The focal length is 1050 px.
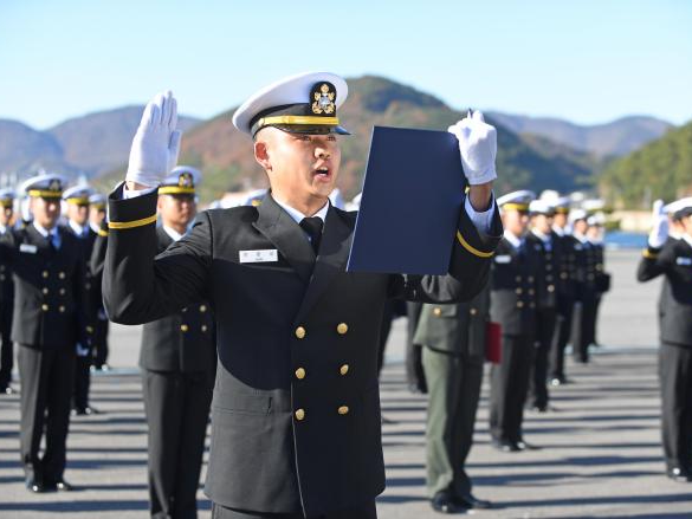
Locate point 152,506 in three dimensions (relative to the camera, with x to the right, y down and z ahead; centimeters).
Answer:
(-106, 135, 576)

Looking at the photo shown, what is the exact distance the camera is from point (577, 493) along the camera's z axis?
7179 millimetres

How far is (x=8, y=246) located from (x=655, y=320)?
14947 millimetres

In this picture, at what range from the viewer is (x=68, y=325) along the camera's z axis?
7.14m

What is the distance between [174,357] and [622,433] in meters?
5.08

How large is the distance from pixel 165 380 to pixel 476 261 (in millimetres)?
3381

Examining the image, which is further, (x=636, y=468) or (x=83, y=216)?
(x=83, y=216)

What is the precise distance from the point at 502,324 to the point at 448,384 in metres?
2.17

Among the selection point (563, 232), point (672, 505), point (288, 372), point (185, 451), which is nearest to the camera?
point (288, 372)

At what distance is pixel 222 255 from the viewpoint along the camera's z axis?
3.04 m

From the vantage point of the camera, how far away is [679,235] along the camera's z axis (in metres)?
7.91

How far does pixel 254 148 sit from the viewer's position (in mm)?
3170

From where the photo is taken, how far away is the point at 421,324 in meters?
7.13

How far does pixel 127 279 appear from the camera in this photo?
269 centimetres

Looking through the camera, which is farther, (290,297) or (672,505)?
(672,505)

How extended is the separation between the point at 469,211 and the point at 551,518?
4.16m

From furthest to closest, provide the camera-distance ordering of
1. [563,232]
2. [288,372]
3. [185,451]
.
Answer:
[563,232], [185,451], [288,372]

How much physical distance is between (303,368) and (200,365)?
3082mm

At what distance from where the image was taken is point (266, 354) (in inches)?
118

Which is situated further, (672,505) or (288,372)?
(672,505)

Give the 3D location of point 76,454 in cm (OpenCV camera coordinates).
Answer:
(-210, 152, 819)

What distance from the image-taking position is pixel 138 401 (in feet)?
35.1

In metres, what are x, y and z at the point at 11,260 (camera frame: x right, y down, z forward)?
(-2.33, 0.01, 7.33)
